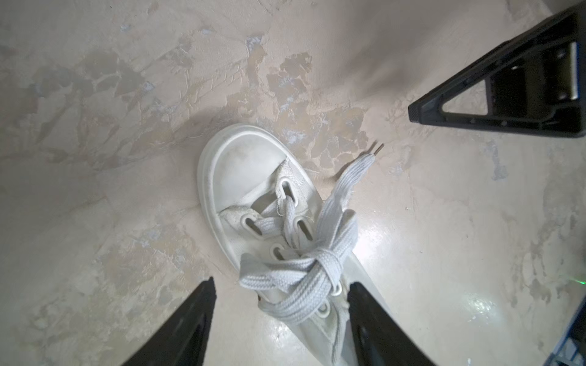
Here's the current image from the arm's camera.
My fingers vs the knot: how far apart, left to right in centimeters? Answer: 2.8 cm to the right
